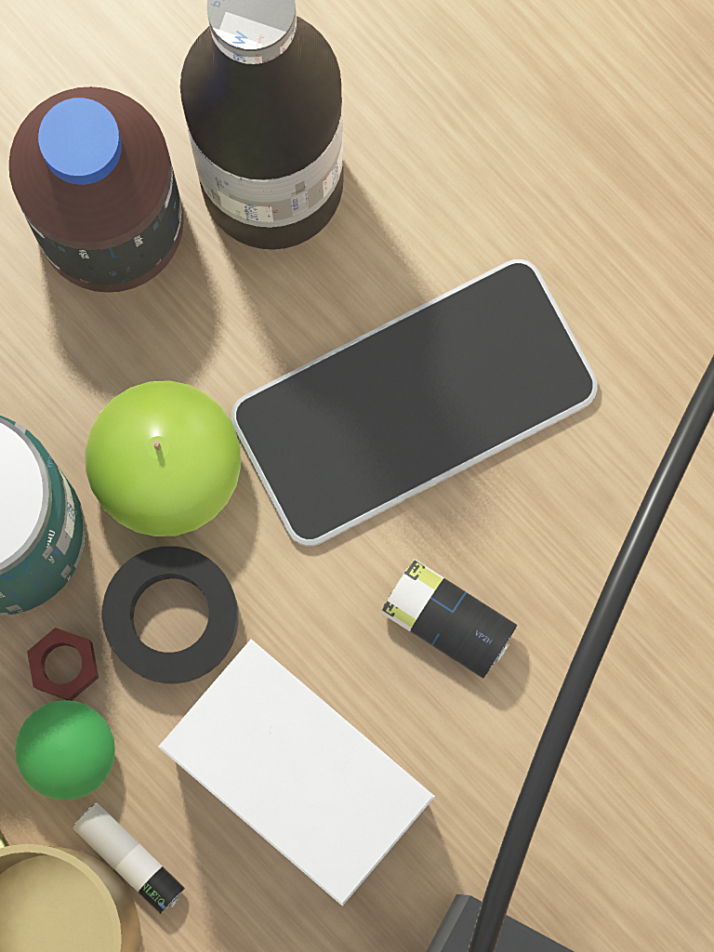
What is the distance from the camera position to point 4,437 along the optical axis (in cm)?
102.0

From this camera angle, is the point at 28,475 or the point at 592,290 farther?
the point at 592,290

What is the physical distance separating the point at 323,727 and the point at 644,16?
1.139 feet

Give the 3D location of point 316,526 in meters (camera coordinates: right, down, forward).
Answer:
(-0.017, 0.021, 1.126)

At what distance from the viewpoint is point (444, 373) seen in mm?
1135

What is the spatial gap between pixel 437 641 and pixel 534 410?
10.6 centimetres

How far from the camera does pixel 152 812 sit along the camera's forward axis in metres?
1.117

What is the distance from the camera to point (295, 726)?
1029 millimetres

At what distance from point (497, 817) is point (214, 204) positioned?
275 mm

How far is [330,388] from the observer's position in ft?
3.721

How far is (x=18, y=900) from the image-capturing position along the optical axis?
1.107 meters

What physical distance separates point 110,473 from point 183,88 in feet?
0.532

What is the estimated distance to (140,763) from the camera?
1120 mm

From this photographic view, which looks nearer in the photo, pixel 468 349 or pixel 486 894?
pixel 486 894

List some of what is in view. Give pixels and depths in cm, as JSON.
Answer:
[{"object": "box", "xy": [297, 772], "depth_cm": 102.7}, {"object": "phone", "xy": [414, 402], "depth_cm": 113.3}]

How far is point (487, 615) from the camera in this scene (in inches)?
43.52

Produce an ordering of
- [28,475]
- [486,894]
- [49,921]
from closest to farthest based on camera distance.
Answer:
[486,894] < [28,475] < [49,921]

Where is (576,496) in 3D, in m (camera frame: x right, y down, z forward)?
(0.091, 0.009, 1.136)
